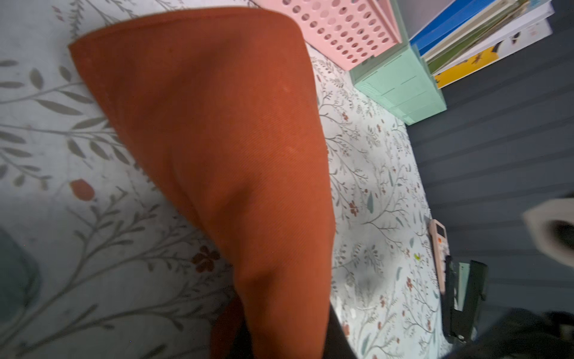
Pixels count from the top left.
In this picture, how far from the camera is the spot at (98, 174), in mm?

Roughly 90mm.

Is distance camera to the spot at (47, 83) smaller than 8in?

Yes.

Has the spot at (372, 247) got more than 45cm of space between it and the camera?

No.

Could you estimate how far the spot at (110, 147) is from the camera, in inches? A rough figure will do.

About 4in from the camera.

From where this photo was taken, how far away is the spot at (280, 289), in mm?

About 61mm.

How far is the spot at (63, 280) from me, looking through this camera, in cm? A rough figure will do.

The depth is 8cm.

